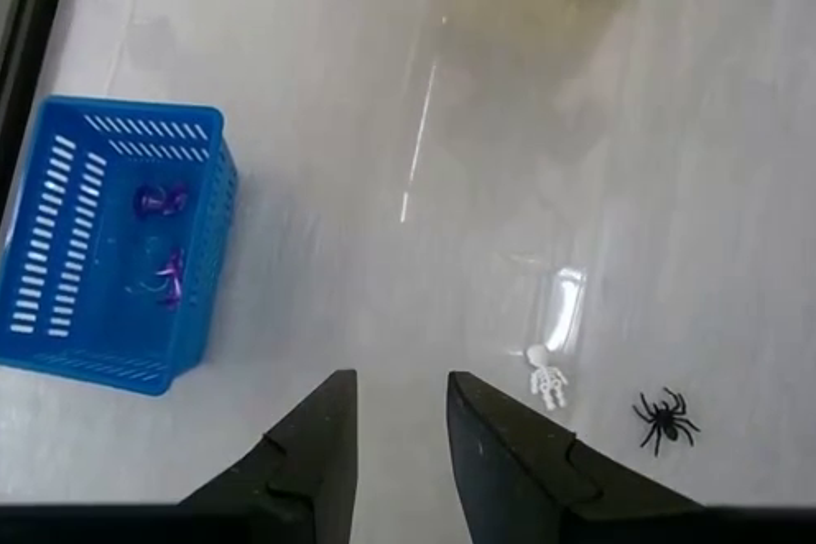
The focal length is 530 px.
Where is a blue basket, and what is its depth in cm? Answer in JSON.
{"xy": [84, 326], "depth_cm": 33.2}
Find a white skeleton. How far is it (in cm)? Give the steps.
Pixel: (550, 380)
Edge pixels: (527, 351), (562, 407)
Span in pixels = √((562 - 527)² + (407 - 351)²) = 66 px
True span ≈ 3.4 cm
Depth = focal length · true span / span in pixels = 530 · 3.4 / 66 = 27.3 cm
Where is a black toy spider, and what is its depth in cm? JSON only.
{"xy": [667, 418], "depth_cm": 27.3}
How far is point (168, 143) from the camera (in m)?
0.318
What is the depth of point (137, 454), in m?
0.322
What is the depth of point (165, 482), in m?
0.317
